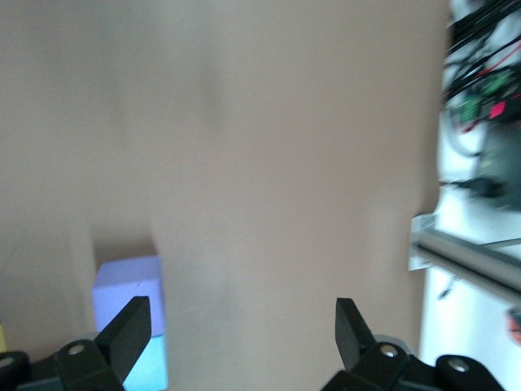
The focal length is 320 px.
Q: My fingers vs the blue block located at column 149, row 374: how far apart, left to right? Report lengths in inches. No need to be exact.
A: left: 4
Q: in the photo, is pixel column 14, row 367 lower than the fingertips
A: yes
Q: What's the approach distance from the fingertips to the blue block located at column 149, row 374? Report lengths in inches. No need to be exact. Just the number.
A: 5
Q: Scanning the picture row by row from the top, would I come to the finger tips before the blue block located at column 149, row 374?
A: yes
